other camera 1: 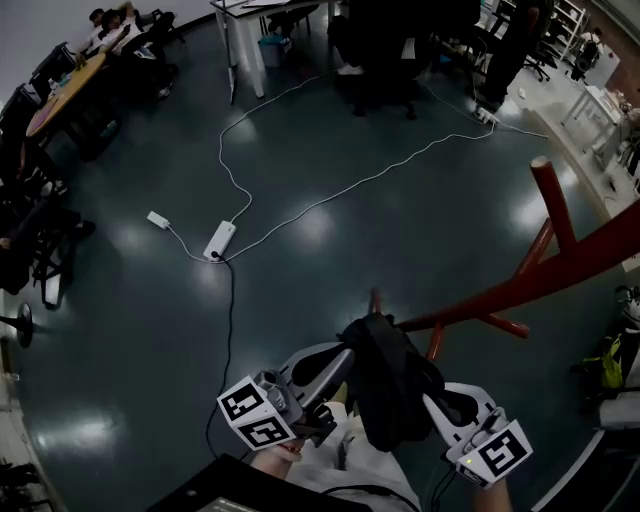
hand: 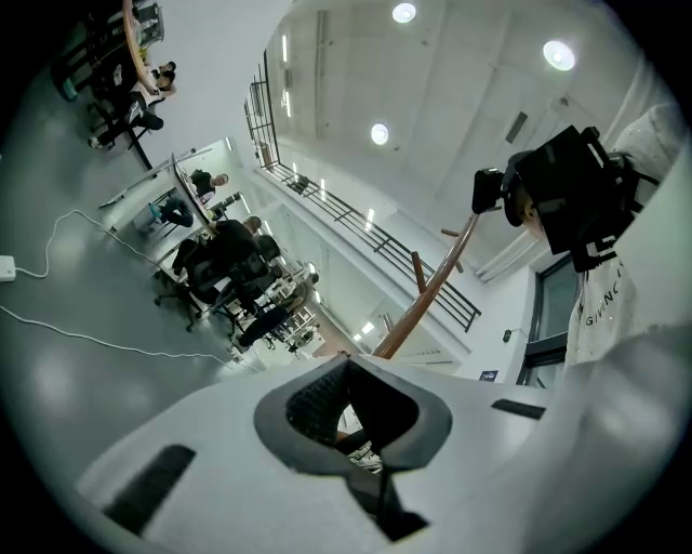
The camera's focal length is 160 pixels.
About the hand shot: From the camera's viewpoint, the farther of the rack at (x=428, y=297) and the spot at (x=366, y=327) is the spot at (x=366, y=327).
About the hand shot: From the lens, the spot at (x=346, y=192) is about 5.56 meters away.
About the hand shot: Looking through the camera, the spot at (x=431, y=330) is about 2.89 meters away.
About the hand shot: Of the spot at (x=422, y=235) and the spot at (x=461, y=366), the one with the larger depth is the spot at (x=422, y=235).
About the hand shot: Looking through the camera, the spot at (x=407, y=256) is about 3.88 meters away.
